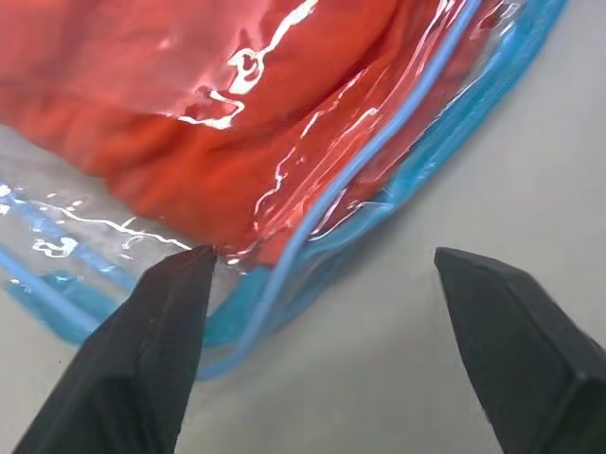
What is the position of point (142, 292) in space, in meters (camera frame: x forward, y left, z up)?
(0.070, 0.030, -0.012)

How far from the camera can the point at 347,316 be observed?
4.52 inches

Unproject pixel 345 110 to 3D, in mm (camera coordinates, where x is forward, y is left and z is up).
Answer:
(95, -11, 30)

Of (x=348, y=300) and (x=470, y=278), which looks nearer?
(x=470, y=278)

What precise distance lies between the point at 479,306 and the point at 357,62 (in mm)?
65

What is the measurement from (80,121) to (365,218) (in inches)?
3.15

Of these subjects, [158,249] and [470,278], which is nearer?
[470,278]

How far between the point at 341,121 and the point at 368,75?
1.4cm

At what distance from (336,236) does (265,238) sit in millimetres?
18

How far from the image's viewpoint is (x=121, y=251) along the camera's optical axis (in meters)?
0.112

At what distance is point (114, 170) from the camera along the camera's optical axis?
0.100 meters

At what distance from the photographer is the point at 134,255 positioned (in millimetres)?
112

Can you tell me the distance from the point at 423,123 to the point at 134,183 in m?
0.079

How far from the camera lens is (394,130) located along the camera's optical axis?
0.094 m

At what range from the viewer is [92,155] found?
99 mm

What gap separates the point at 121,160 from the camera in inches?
3.86

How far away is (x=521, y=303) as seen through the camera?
6.8 cm

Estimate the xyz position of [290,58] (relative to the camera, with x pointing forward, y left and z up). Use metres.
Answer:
(0.093, 0.003, 0.043)

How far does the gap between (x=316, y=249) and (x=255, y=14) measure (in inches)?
2.45

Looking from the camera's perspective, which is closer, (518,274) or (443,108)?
(518,274)

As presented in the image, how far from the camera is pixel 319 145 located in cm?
9.5
